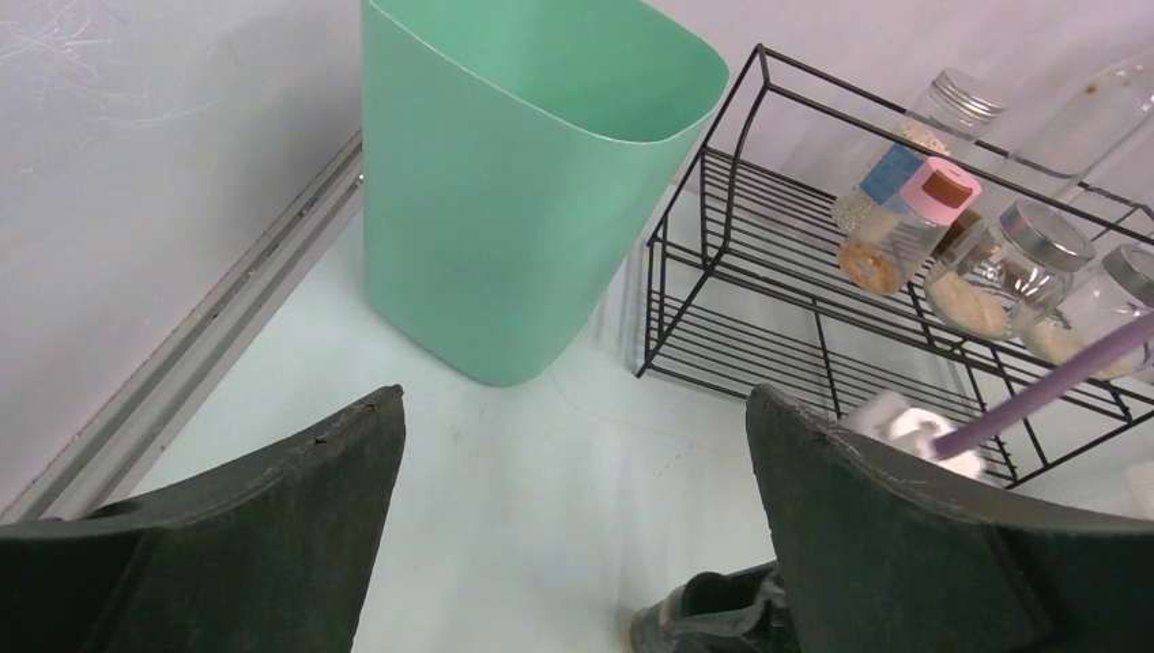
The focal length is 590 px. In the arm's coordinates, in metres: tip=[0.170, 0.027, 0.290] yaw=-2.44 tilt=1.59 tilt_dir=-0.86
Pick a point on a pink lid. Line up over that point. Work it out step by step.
Pink lid: pixel (943, 189)
Where the gripper would land: below the image
Gap right in the image ≈ 0.304 m
Gap up in the image ≈ 0.282 m
Image right, in the arm's axes = (cos(yaw), sin(yaw)) = (cos(-2.44), sin(-2.44)) = (-0.764, -0.645)
Image up, in the arm's axes = (-sin(yaw), cos(yaw)) = (0.645, -0.764)
Move = gap right × image right + gap up × image up = 0.304 × (-0.764, -0.645) + 0.282 × (0.645, -0.764) = (-0.050, -0.412) m
Goal = tip + move = (0.170, 0.027) + (-0.050, -0.412) = (0.120, -0.385) m
Distance to move = √((-0.050)² + (-0.412)²) = 0.415 m
Lined up already (within 0.02 m)? 0.415 ≥ 0.02, so no
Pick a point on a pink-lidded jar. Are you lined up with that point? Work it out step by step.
Pink-lidded jar: pixel (887, 248)
Where the gripper would land: below the image
Gap right in the image ≈ 0.307 m
Gap up in the image ≈ 0.288 m
Image right, in the arm's axes = (cos(yaw), sin(yaw)) = (cos(-2.44), sin(-2.44)) = (-0.764, -0.645)
Image up, in the arm's axes = (-sin(yaw), cos(yaw)) = (0.645, -0.764)
Move = gap right × image right + gap up × image up = 0.307 × (-0.764, -0.645) + 0.288 × (0.645, -0.764) = (-0.049, -0.418) m
Goal = tip + move = (0.170, 0.027) + (-0.049, -0.418) = (0.121, -0.391) m
Distance to move = √((-0.049)² + (-0.418)²) = 0.421 m
Lined up (within 0.02 m)? 0.421 ≥ 0.02, so no
